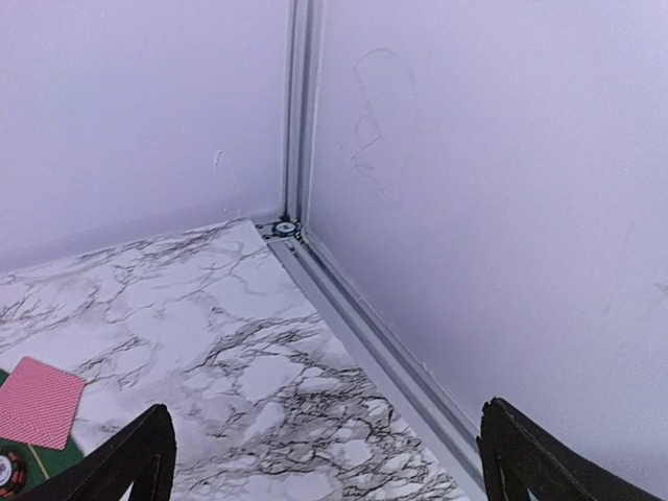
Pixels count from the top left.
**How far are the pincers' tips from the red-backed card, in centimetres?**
~29.3 centimetres

